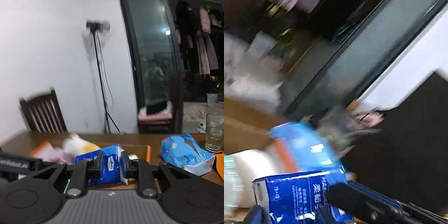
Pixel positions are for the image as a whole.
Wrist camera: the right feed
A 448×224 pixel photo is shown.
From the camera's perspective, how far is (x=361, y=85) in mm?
2694

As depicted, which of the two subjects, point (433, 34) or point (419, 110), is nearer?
point (419, 110)

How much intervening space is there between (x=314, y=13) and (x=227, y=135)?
3105mm

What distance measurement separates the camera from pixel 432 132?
1.619 ft

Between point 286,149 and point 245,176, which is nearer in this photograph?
point 245,176

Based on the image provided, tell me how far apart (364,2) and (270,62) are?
1563 mm

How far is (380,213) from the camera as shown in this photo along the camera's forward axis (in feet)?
0.464

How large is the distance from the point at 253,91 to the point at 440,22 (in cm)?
216.8

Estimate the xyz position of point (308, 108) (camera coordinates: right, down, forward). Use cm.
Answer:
(-28.0, -3.2, 256.4)

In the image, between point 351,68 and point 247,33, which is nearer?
point 351,68

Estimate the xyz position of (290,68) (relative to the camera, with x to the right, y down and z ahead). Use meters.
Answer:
(-0.647, -0.644, 3.594)

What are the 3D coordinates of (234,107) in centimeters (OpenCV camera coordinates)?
(-18.0, -1.2, 42.7)

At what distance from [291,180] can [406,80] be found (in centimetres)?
272.9

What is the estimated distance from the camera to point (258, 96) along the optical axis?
2.266 meters

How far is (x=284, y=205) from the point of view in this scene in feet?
0.458

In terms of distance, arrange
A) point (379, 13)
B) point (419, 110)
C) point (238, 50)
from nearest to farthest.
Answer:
point (419, 110) → point (379, 13) → point (238, 50)

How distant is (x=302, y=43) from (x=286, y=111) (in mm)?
1438

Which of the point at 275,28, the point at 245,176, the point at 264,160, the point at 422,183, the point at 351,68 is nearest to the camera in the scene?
the point at 245,176

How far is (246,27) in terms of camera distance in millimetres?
3135

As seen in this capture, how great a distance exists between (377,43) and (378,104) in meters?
0.683

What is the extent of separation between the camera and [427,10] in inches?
97.35

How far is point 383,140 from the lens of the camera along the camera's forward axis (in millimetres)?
554

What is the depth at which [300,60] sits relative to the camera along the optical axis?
3.526 m
